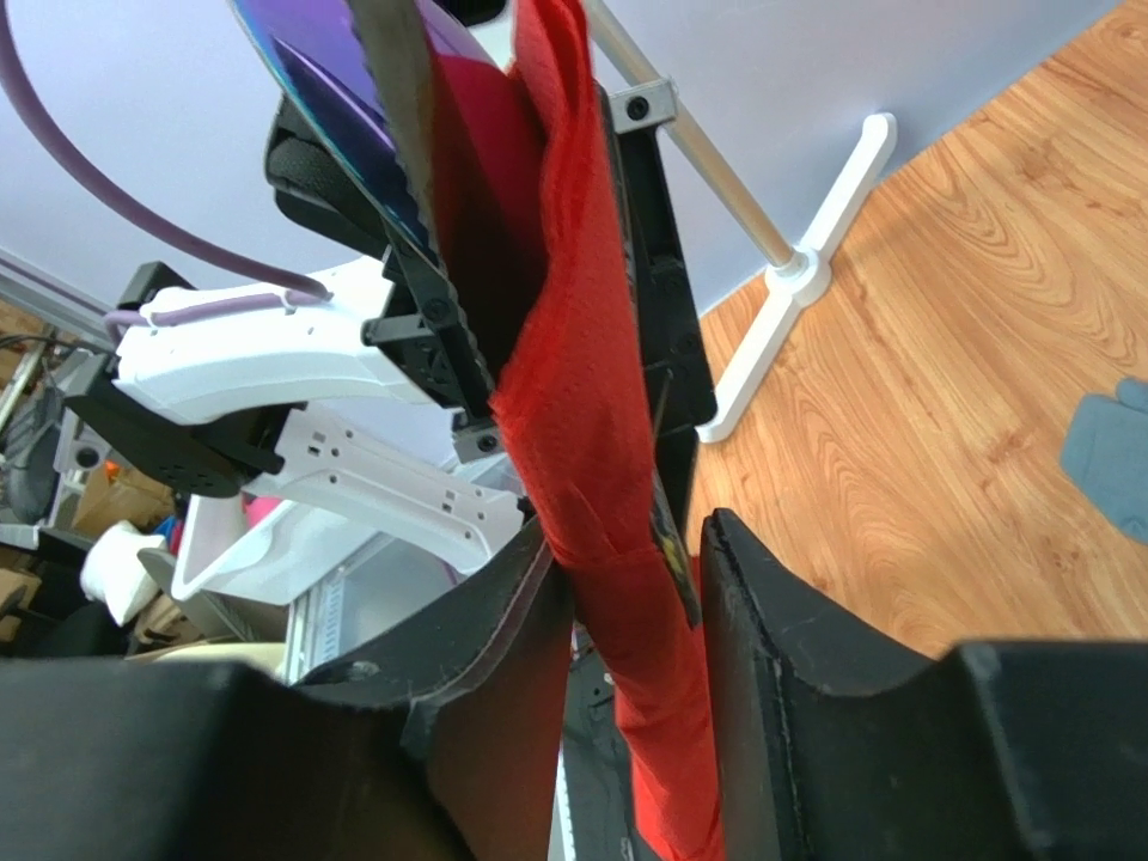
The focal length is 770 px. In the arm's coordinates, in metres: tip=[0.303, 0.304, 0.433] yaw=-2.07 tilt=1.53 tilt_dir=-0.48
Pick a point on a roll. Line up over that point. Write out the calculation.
Roll: pixel (592, 414)
Where the gripper would land: (1090, 829)
Gap right in the image ≈ 0.024 m (measured parallel to the ground, though from here the point appears left of the landing spot)
Gap up in the image ≈ -0.012 m (measured parallel to the ground, though from here the point appears above the landing spot)
Image right, in the arm's axes = (cos(yaw), sin(yaw)) = (cos(-2.07), sin(-2.07)) = (-0.479, -0.878)
Image up, in the arm's axes = (-sin(yaw), cos(yaw)) = (0.878, -0.479)
Move = gap right · image right + gap up · image up = 0.024 · (-0.479, -0.878) + (-0.012) · (0.878, -0.479) = (-0.022, -0.015) m
Target = tip + move = (0.303, 0.304) + (-0.022, -0.015) = (0.281, 0.289) m
Distance to move = √((-0.022)² + (-0.015)²) = 0.027 m
Lined up before the move (within 0.02 m)? 0.027 ≥ 0.02, so no
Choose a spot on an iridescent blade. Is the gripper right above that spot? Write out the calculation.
Iridescent blade: pixel (315, 72)
Where the gripper would land: (1090, 829)
Gap right in the image ≈ 0.015 m (measured parallel to the ground, though from here the point appears left of the landing spot)
Gap up in the image ≈ 0.019 m
Image right, in the arm's axes = (cos(yaw), sin(yaw)) = (cos(-2.07), sin(-2.07)) = (-0.479, -0.878)
Image up, in the arm's axes = (-sin(yaw), cos(yaw)) = (0.878, -0.479)
Move = gap right · image right + gap up · image up = 0.015 · (-0.479, -0.878) + 0.019 · (0.878, -0.479) = (0.009, -0.022) m
Target = tip + move = (0.303, 0.304) + (0.009, -0.022) = (0.312, 0.282) m
Distance to move = √(0.009² + (-0.022)²) = 0.024 m
Lined up (within 0.02 m)? 0.024 ≥ 0.02, so no
